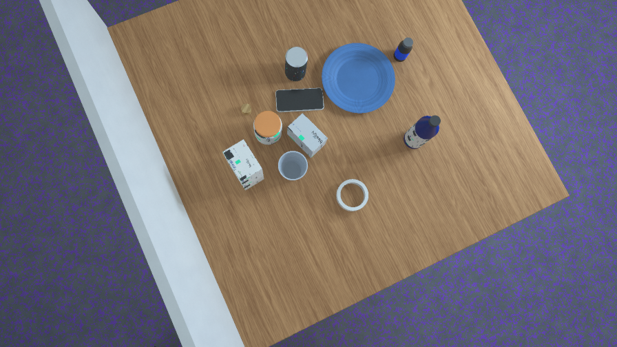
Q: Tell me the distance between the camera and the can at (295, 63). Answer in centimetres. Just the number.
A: 137
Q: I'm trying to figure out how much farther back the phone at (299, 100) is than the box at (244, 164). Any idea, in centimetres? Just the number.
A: 21
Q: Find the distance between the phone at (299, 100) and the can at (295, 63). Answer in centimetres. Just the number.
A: 14
